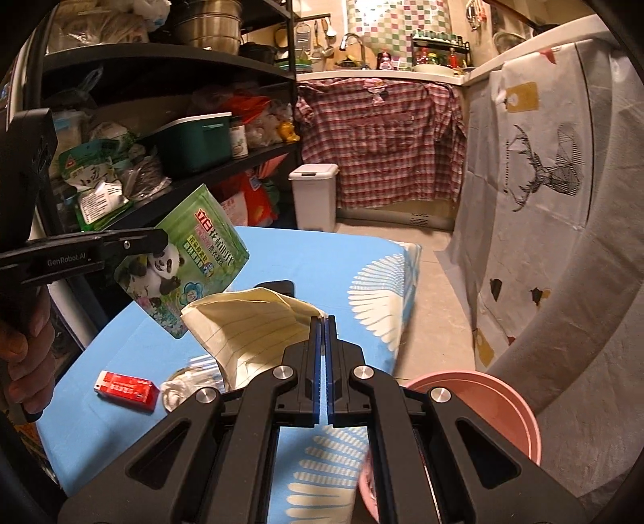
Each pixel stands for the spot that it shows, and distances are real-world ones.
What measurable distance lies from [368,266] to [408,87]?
964 mm

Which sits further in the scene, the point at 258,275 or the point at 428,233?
the point at 428,233

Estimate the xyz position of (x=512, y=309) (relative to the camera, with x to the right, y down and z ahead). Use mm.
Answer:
(425, 100, 422)

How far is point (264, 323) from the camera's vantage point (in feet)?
0.40

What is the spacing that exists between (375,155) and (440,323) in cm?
81.7

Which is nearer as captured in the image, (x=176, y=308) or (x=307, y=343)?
(x=307, y=343)

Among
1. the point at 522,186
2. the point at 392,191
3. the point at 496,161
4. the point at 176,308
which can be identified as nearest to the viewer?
the point at 176,308

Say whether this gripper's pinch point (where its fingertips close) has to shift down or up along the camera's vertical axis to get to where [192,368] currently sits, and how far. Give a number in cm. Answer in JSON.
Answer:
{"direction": "down", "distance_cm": 9.8}

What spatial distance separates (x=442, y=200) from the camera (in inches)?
44.51

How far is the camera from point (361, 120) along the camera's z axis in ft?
3.34

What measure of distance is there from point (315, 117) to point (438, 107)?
591 millimetres

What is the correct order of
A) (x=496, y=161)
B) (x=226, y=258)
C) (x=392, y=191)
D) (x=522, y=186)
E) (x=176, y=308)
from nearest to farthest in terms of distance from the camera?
1. (x=176, y=308)
2. (x=226, y=258)
3. (x=522, y=186)
4. (x=496, y=161)
5. (x=392, y=191)

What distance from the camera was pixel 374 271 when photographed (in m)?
0.44

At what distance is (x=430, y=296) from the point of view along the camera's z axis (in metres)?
0.83

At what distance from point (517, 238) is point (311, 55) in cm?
175.7

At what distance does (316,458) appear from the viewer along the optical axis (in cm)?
18.5

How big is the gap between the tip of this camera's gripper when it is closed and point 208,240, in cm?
14.4

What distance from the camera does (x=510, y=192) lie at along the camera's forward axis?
410mm

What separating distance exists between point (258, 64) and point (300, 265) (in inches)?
30.70

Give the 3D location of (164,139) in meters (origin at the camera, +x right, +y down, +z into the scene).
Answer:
(-0.428, -0.339, 0.509)

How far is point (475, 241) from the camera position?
743 millimetres

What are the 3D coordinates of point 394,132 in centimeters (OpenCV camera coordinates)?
(33.9, -61.5, 100.8)

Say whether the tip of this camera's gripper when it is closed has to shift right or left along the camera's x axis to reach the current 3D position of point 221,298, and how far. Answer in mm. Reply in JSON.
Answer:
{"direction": "left", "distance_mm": 50}

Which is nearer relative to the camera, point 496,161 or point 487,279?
point 496,161

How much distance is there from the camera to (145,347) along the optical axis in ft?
0.97

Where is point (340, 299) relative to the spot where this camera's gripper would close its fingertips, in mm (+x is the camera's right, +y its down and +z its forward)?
(28, 19, 255)

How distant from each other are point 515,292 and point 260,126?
1135 mm
